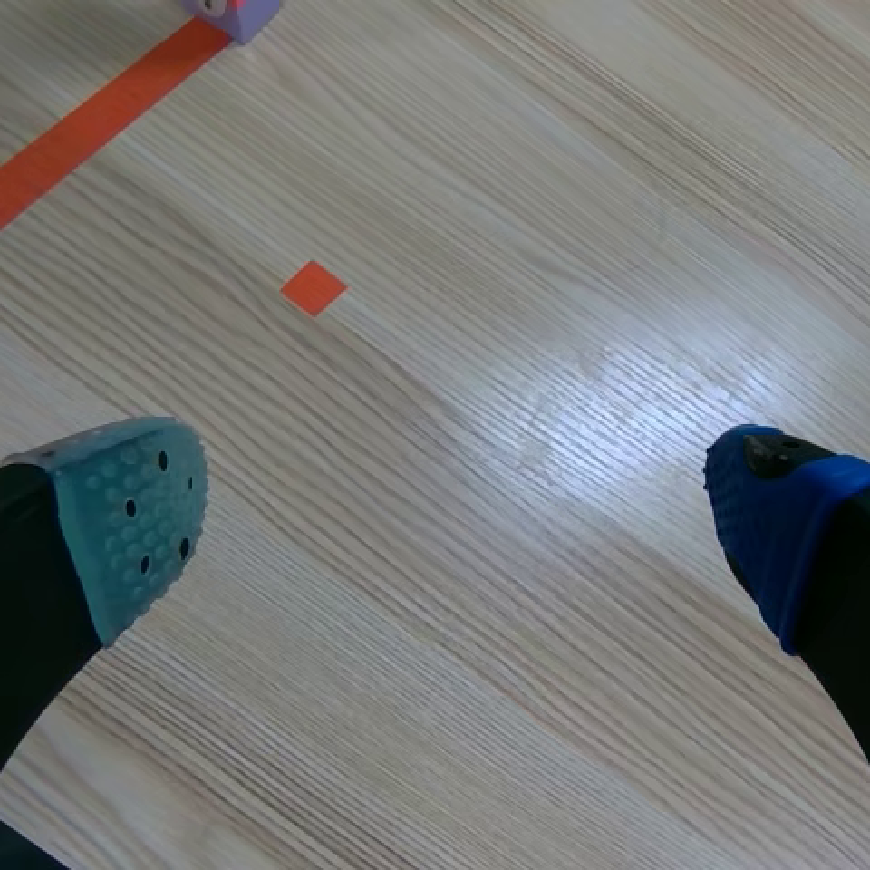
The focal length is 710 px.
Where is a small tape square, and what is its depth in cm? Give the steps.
Position in the image: (312, 285)
Endpoints: (295, 271), (328, 305)
Apparent size = √((328 − 295)² + (305 − 271)²) = 47 px
True size ≈ 2.0 cm
Depth = focal length × true size ÷ apparent size = 710 × 2.0 ÷ 47 = 30.2 cm
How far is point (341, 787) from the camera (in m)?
0.251
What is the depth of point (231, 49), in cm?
32.4
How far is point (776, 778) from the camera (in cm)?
28.8
